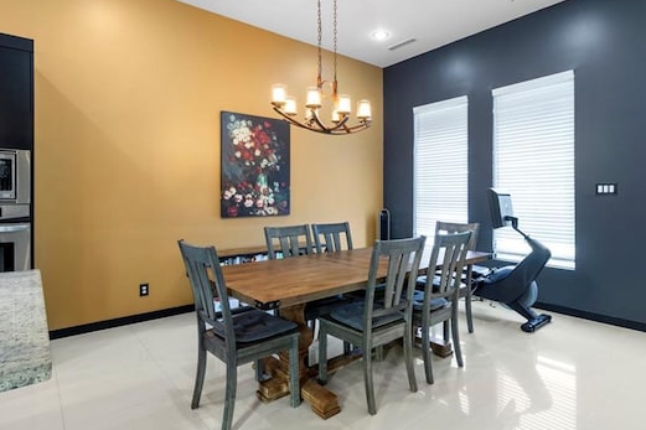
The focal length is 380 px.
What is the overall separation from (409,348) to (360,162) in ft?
11.9

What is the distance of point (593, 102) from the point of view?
3.70 meters

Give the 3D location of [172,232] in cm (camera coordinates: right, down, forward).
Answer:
(-154, 18, 395)

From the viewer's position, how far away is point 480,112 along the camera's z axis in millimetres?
4634

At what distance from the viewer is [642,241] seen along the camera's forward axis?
343cm

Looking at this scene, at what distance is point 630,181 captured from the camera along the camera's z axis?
3.49 meters

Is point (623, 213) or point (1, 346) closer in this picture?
point (1, 346)

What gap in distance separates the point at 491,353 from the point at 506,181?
2.21 m

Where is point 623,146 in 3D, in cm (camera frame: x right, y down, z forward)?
(281, -64, 352)

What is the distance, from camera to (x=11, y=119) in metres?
2.80

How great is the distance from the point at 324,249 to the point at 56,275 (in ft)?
7.96

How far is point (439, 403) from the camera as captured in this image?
2.32m

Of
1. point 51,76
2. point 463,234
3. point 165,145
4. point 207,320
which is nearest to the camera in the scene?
point 207,320

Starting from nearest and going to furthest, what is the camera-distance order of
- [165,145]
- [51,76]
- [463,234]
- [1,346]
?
[1,346] → [463,234] → [51,76] → [165,145]

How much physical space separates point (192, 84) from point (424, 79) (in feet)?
10.2

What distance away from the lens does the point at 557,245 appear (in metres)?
4.03

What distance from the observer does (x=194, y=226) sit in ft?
13.4

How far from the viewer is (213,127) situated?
165 inches

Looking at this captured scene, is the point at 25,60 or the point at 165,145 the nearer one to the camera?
the point at 25,60

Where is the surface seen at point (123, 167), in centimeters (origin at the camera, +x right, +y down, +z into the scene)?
(-190, -45, 364)

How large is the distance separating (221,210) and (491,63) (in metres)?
3.62

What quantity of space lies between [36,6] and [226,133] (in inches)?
74.1
